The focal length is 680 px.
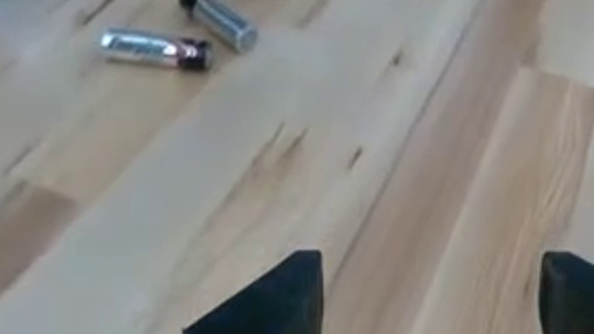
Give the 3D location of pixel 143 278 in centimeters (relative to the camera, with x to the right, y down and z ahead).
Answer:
(-5.4, 4.0, 25.1)

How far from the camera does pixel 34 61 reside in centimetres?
33.7

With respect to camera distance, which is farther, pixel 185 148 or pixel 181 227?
pixel 185 148

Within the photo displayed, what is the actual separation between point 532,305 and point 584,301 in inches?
6.75

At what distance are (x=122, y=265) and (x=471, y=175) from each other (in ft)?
0.483

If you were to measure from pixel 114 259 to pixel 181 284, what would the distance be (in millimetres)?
27

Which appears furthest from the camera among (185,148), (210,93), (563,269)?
(210,93)

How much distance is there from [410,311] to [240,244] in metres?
0.069

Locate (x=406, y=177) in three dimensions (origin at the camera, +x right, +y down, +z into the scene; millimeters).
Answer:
(47, 5, 289)

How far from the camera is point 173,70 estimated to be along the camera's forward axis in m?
0.337

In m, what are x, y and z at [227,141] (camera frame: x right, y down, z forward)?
(-0.029, -0.011, 0.303)

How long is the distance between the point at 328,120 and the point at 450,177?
0.062 metres

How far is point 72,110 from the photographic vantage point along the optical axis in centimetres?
31.4

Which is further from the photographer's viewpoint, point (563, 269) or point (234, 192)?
point (234, 192)

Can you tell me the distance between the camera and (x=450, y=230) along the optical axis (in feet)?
0.884

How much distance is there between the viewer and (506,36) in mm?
370

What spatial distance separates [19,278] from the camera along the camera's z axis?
249 mm

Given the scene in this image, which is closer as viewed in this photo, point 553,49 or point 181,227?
point 181,227

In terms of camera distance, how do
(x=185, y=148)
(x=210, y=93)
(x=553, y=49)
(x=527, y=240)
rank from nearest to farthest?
(x=527, y=240) → (x=185, y=148) → (x=210, y=93) → (x=553, y=49)

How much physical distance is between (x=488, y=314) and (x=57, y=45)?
24.2 cm

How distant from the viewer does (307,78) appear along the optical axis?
335 millimetres

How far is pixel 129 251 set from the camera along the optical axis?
0.259m

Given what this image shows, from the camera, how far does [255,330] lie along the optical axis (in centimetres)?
7.8
